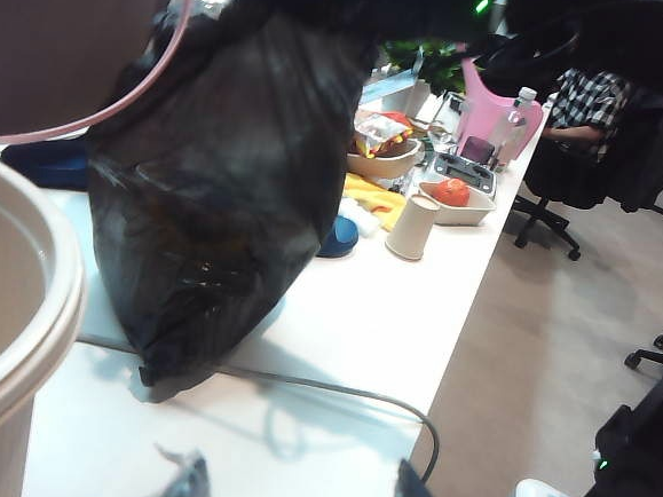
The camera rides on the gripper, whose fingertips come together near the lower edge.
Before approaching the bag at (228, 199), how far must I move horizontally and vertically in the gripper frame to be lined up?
Left by 10.1 centimeters, down by 8.6 centimeters
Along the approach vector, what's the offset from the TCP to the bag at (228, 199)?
36.1 centimeters
